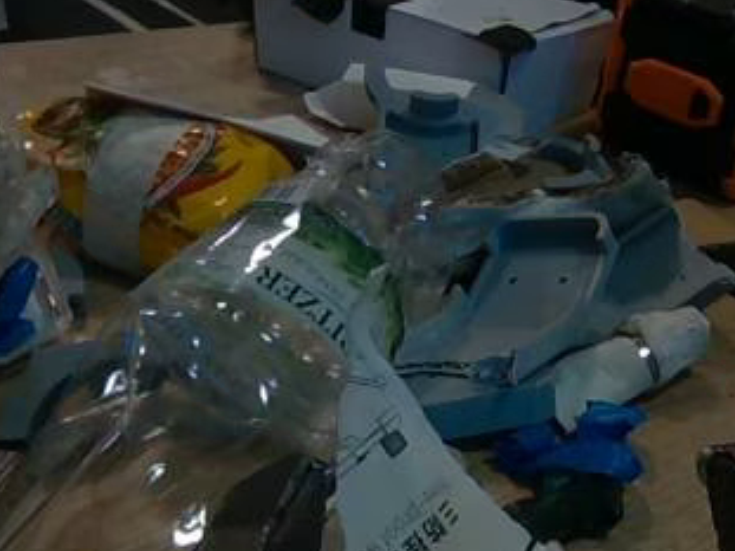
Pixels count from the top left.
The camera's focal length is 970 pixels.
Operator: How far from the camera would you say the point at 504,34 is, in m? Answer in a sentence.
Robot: From the viewpoint of this photo, the point at 504,34 is 0.436 m away.
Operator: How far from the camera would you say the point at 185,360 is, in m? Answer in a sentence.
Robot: From the viewpoint of this photo, the point at 185,360 is 0.222 m away.
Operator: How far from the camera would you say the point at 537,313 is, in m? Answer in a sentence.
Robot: From the viewpoint of this photo, the point at 537,313 is 0.292 m away.
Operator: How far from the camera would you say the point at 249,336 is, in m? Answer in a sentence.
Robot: From the viewpoint of this photo, the point at 249,336 is 0.227 m away.
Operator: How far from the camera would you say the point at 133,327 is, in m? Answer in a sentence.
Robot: From the viewpoint of this photo, the point at 133,327 is 0.230 m away.
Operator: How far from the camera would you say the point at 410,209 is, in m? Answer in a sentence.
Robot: From the viewpoint of this photo, the point at 410,209 is 0.298 m away.
